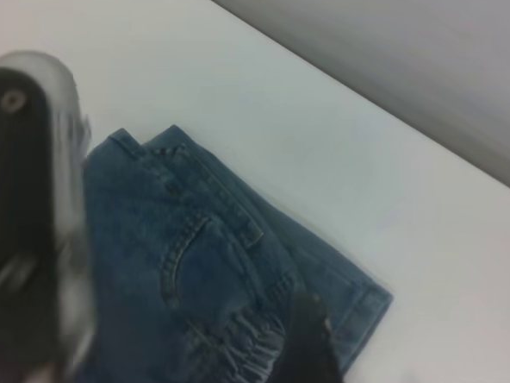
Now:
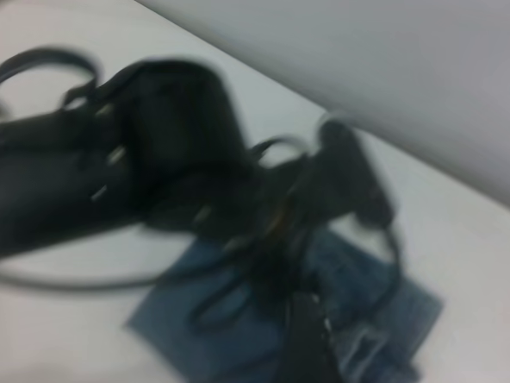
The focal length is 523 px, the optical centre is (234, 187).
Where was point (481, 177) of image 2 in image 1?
[437, 130]
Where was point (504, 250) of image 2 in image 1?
[461, 231]
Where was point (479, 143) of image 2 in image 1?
[439, 85]
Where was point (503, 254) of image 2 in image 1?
[460, 236]
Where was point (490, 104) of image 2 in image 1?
[459, 29]
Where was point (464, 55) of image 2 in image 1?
out of view
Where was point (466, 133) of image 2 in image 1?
[423, 70]
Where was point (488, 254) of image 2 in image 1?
[439, 235]
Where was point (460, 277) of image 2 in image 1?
[401, 267]
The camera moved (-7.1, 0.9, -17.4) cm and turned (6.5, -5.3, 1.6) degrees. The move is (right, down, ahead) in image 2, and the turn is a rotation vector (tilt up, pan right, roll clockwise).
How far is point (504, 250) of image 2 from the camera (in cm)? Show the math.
Same point in image 1: (461, 231)
Lens distortion: small
Without the rotation = (461, 231) rotated by (-6.5, 5.3, -1.6) degrees = (527, 288)
Shift in y = 288 - 250 = 38 px
Pixels from centre = 288 - 187 = 101 px
Depth = (focal length * move down - pixels from centre * move ahead) / shift = (523 * 0.9 - 101 * (-17.4)) / 38 = (470.7 - (-1757.4)) / 38 = 2228.1 / 38 = 58.6 cm
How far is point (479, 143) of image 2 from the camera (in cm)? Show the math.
Same point in image 1: (439, 85)
Lens distortion: small
Without the rotation = (439, 85) rotated by (-6.5, 5.3, -1.6) degrees = (491, 136)
Shift in x = 491 - 479 = 12 px
Pixels from centre = 491 - 234 = 257 px
Depth = (focal length * move right - pixels from centre * move ahead) / shift = (523 * (-7.1) - 257 * (-17.4)) / 12 = (-3713.3 - (-4471.8)) / 12 = 758.5 / 12 = 63.2 cm
